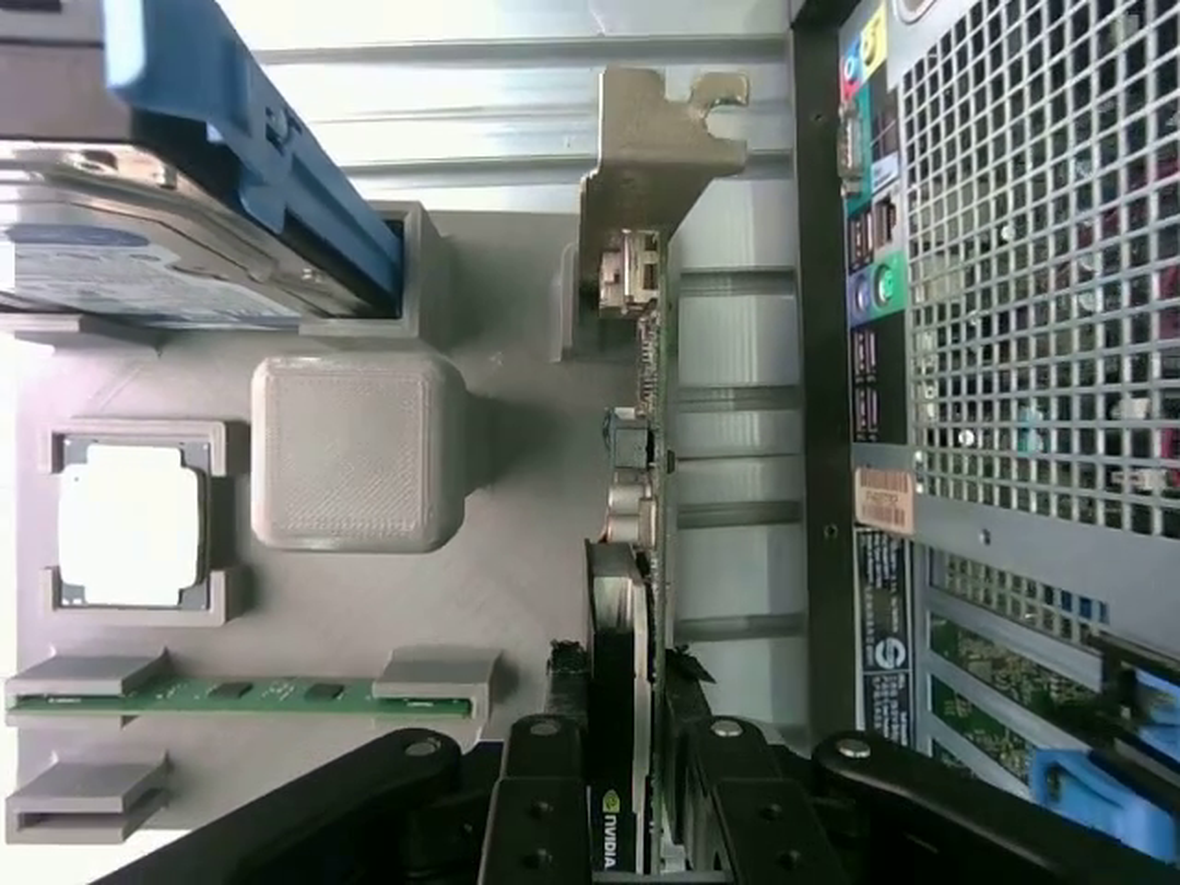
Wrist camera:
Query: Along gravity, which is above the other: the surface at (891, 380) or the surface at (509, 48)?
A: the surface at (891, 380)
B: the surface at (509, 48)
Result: A
